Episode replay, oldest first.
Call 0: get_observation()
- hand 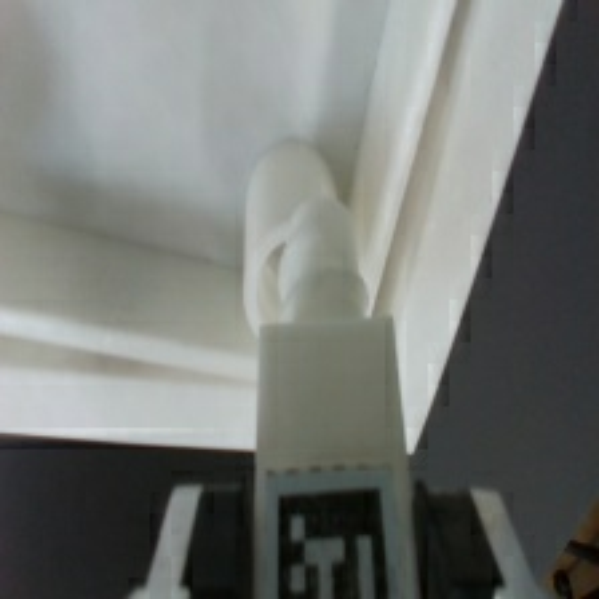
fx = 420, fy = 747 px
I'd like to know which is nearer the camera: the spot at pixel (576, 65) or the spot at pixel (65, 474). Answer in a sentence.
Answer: The closer one is the spot at pixel (576, 65).
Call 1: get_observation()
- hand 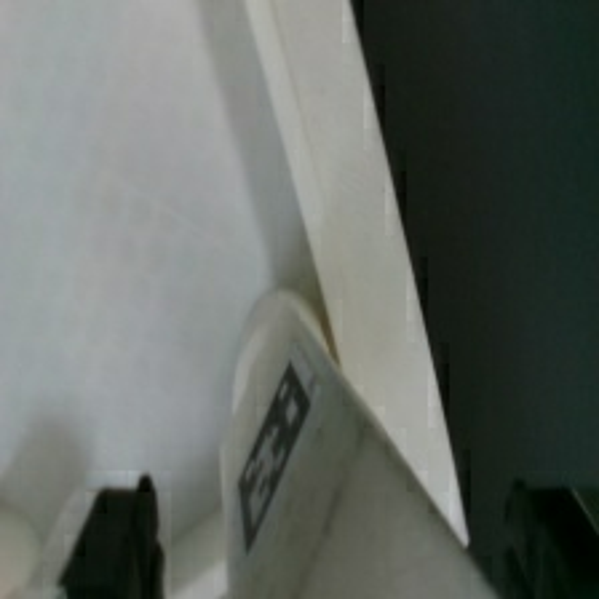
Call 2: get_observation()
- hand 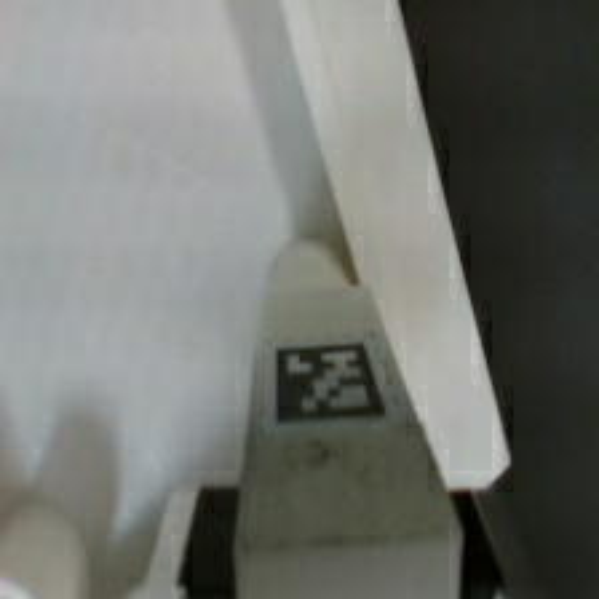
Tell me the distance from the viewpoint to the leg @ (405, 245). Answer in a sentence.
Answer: It's 12.7 centimeters away.
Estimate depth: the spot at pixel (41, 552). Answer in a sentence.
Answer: The depth is 15.5 centimeters.
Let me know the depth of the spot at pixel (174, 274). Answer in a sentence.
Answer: It's roughly 15.1 centimeters from the lens.
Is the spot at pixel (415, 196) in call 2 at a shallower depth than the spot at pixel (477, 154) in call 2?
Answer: Yes
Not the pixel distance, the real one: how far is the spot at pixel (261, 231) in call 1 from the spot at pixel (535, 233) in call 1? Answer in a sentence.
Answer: They're about 10.5 centimeters apart.
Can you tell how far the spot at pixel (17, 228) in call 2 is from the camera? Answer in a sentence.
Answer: I'd say 14.7 centimeters.
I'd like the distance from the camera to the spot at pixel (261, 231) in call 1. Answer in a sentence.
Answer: It's 15.5 centimeters away.
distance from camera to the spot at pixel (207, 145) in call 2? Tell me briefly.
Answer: Around 14.5 centimeters.
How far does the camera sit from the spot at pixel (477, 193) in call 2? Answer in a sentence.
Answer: I'd say 15.1 centimeters.
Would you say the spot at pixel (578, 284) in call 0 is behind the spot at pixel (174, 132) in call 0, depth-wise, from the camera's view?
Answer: Yes
